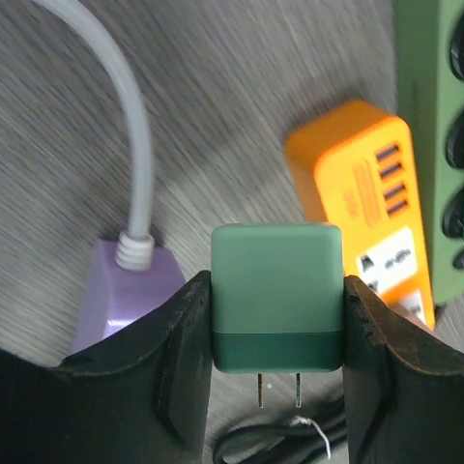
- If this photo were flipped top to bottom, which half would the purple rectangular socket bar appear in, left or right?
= left
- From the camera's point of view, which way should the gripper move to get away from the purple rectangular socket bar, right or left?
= right
